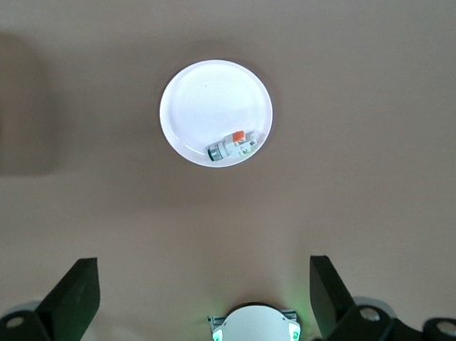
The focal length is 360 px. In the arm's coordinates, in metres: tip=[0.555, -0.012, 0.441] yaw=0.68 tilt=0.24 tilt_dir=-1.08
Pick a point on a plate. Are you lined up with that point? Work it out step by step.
Plate: pixel (214, 99)
Where the gripper would land: (230, 75)
Gap right in the image ≈ -0.028 m
Gap up in the image ≈ -0.041 m
Image right, in the arm's axes = (cos(yaw), sin(yaw)) = (cos(0.68), sin(0.68)) = (0.778, 0.629)
Image up, in the arm's axes = (-sin(yaw), cos(yaw)) = (-0.629, 0.778)
Move = gap right × image right + gap up × image up = -0.028 × (0.778, 0.629) + (-0.041) × (-0.629, 0.778) = (0.004, -0.050) m
Target = tip + move = (0.555, -0.012) + (0.004, -0.050) = (0.559, -0.062) m
Length of the move = √(0.004² + (-0.050)²) = 0.050 m
Lined up (within 0.02 m)? 0.050 ≥ 0.02, so no
